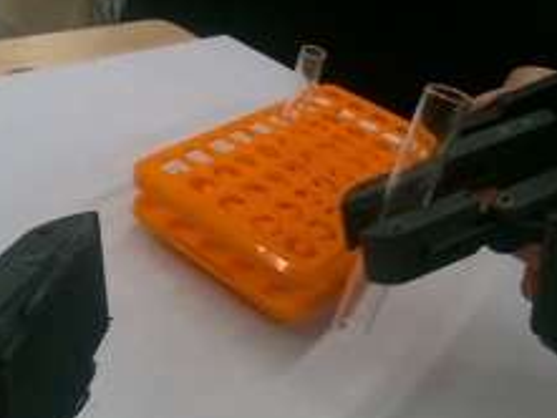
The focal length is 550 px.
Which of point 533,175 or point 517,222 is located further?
point 533,175

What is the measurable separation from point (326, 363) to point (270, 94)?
1.069ft

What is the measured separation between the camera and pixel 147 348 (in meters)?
0.268

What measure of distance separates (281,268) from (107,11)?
5.926 ft

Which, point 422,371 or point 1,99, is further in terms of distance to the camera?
point 1,99

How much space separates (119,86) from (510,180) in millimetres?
367

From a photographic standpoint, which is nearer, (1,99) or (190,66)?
(1,99)

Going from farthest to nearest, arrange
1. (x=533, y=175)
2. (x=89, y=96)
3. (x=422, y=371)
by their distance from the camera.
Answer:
(x=89, y=96)
(x=422, y=371)
(x=533, y=175)

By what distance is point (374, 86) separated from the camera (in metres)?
1.187

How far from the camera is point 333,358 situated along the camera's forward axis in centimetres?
29.7

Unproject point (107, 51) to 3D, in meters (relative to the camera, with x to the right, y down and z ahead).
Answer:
(-0.181, -0.166, 0.581)

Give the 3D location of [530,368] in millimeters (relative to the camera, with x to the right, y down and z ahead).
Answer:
(154, 98, 333)

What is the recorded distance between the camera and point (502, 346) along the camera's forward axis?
343mm

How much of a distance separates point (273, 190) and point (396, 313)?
110 mm

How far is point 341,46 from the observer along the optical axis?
1.222 metres

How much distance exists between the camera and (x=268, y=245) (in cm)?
28.1

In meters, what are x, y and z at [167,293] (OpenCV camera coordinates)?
(-0.062, 0.047, 0.302)

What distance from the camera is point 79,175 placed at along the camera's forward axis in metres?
0.366

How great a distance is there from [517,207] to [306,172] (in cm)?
19.3

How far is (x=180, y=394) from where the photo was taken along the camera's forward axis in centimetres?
25.3

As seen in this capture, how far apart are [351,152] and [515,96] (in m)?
0.178

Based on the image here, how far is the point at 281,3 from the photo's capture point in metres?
1.315

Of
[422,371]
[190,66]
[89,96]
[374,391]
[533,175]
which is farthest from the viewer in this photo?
[190,66]
